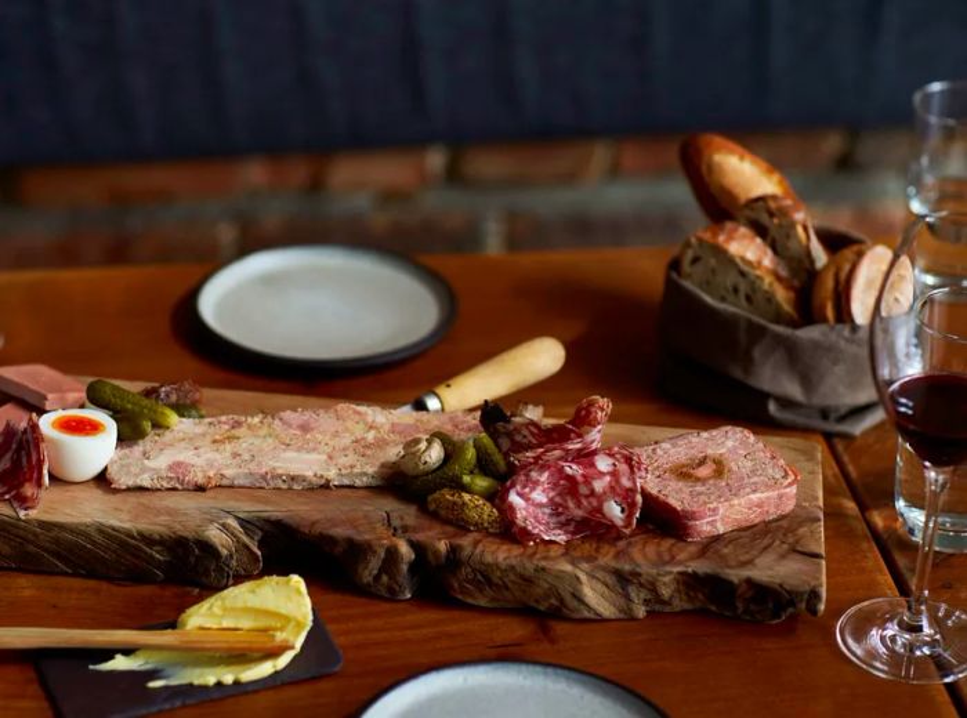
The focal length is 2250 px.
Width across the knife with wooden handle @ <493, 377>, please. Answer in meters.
0.02m
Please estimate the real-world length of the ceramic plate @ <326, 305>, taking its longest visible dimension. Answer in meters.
0.17m
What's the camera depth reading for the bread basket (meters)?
1.35m
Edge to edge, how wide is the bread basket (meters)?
0.13m
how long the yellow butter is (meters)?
0.11m
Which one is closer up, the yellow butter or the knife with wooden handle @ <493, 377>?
the yellow butter
